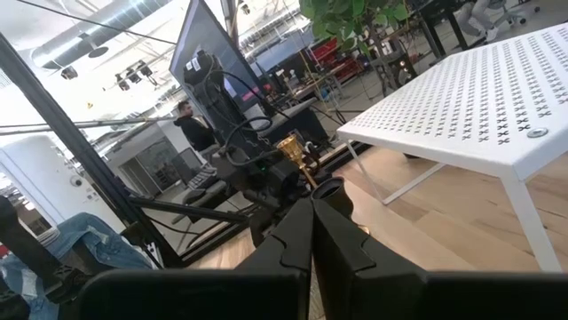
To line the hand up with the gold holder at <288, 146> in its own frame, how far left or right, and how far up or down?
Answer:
0.5 centimeters left and 9.1 centimeters down
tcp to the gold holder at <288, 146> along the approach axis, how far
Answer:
37.1 centimeters
